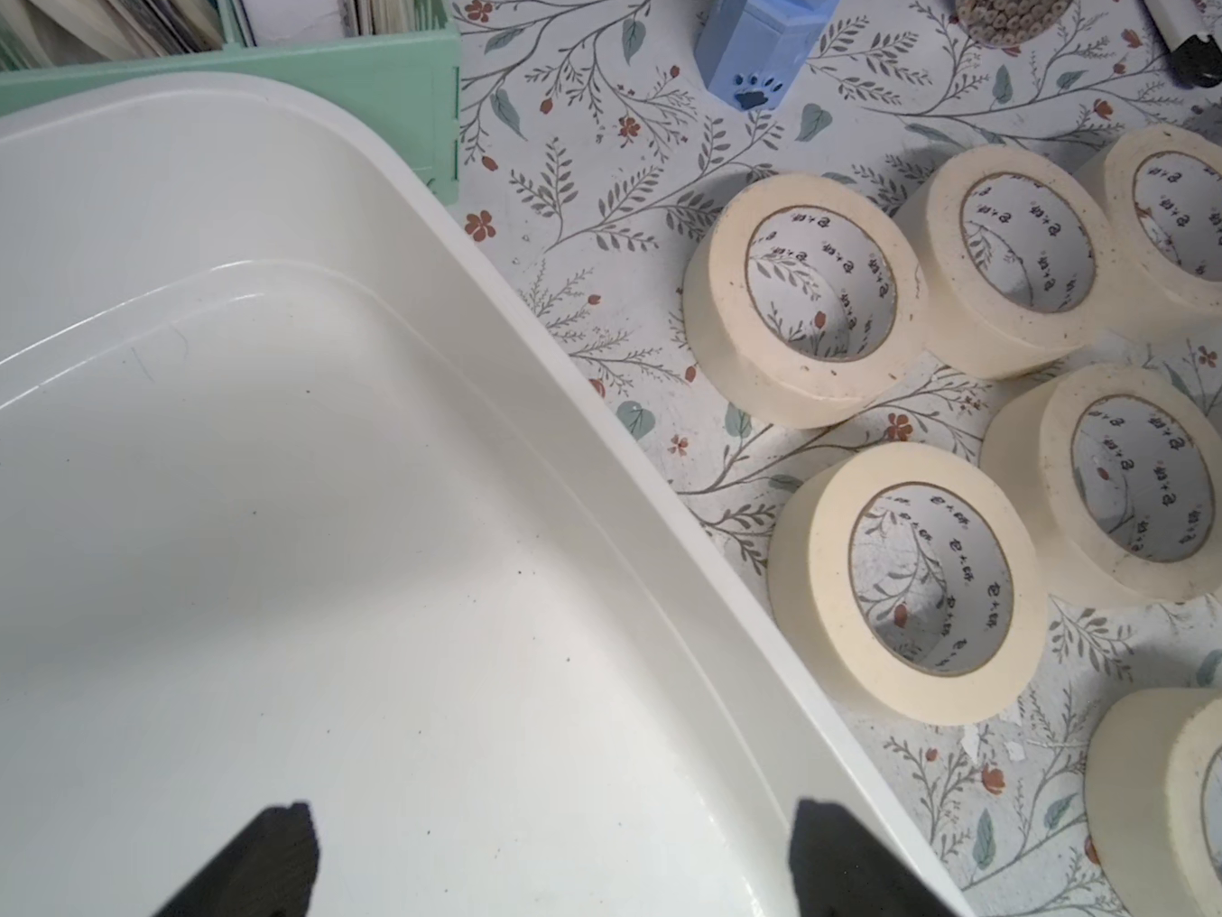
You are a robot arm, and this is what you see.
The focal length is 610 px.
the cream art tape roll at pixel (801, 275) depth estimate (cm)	33.9
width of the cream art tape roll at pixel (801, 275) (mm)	110
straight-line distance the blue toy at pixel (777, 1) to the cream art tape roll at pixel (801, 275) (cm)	12.8
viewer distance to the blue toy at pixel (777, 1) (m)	0.310
